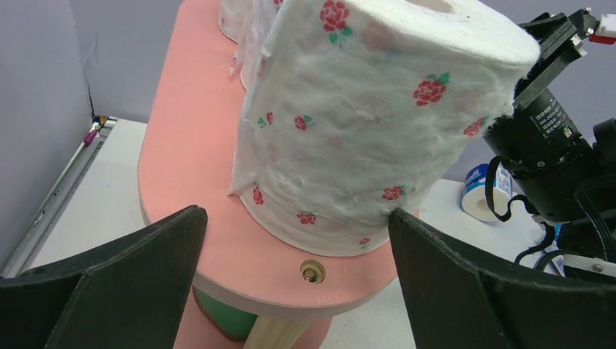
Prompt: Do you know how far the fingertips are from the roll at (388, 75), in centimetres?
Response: About 8.1 centimetres.

